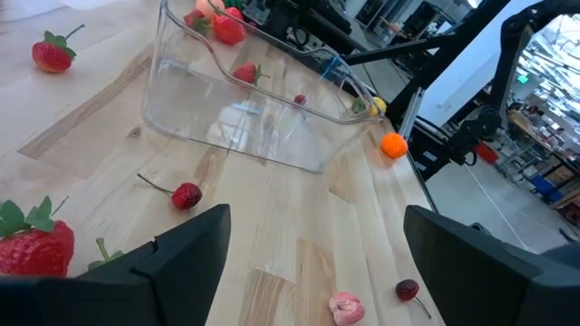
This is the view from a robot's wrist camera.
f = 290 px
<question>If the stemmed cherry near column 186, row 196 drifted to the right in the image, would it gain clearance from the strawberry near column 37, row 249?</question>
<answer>yes</answer>
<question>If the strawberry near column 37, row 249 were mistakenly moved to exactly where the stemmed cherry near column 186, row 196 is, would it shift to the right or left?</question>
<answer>right</answer>
